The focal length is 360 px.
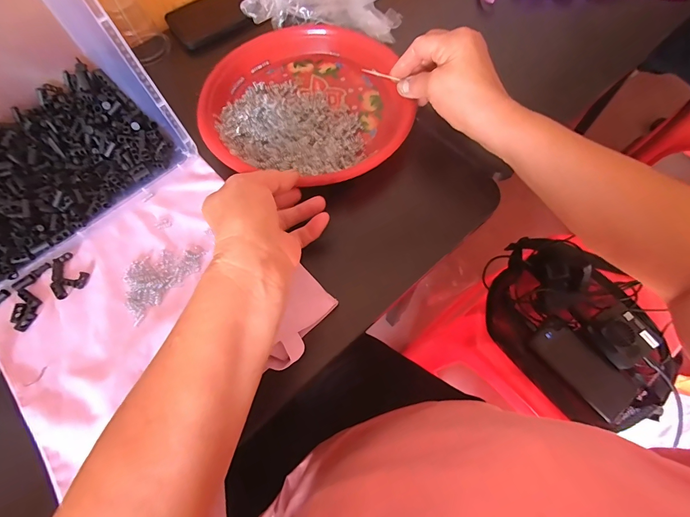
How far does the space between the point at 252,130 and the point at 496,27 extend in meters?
0.400

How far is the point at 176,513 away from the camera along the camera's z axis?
7.55 inches

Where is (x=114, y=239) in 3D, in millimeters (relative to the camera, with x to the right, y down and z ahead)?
(-241, -20, 374)

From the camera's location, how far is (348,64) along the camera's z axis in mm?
456

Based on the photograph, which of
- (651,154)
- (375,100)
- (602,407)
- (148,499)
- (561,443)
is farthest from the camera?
(651,154)

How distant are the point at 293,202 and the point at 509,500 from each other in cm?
29.3

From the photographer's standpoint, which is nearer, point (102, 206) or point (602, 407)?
point (102, 206)

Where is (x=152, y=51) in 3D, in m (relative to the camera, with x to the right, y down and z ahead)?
(-0.259, -0.280, 0.482)

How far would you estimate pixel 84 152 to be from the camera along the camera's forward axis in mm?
394

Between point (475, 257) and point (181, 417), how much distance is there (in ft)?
3.433

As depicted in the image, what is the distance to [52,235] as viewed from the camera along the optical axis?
36.0cm

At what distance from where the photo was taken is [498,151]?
33.7cm

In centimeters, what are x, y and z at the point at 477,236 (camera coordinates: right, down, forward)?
(43.0, -7.1, 116.1)

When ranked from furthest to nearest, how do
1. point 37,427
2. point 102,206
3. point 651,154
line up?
point 651,154 > point 102,206 > point 37,427

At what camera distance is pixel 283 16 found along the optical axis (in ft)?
1.483

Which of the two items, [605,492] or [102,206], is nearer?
[605,492]

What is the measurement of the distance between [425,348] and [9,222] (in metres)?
0.809

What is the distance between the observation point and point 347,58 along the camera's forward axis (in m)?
0.455

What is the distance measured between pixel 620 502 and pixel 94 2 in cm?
47.3

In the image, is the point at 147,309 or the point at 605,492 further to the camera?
the point at 147,309

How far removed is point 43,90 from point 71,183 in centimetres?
11.1

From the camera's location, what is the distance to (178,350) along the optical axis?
0.216 m

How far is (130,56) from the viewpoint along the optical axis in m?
0.310
